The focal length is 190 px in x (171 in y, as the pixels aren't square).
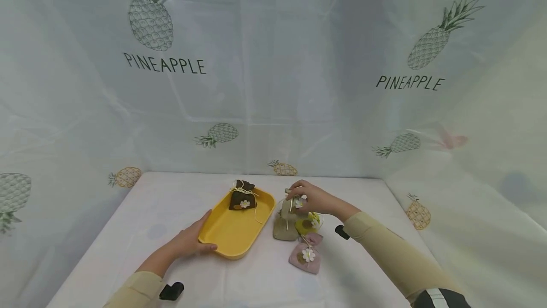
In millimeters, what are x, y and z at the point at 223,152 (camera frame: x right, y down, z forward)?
(-175, -4, 691)

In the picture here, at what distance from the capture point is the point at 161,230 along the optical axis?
579mm

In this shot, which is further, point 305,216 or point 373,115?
point 373,115

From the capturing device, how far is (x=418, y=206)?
0.673m

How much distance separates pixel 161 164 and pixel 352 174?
0.762 m

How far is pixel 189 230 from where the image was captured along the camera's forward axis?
1.674ft

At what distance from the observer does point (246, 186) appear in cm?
63.4

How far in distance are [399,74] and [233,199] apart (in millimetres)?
604

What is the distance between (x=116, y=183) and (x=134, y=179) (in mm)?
77

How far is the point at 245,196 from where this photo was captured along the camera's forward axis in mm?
631

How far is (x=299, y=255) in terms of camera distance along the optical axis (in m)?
0.522

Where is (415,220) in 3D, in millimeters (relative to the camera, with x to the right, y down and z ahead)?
(488, 254, 666)

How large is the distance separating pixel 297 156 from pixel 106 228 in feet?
2.142

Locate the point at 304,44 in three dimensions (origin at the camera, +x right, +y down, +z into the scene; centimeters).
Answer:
(7.1, -27.4, 44.0)

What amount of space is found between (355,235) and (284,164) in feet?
1.332

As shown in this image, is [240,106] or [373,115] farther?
[373,115]

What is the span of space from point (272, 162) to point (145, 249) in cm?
47.8

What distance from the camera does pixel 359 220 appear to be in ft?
1.298

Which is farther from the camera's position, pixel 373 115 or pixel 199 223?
pixel 373 115

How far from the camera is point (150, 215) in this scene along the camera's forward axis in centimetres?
61.6

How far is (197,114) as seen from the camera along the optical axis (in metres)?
0.562
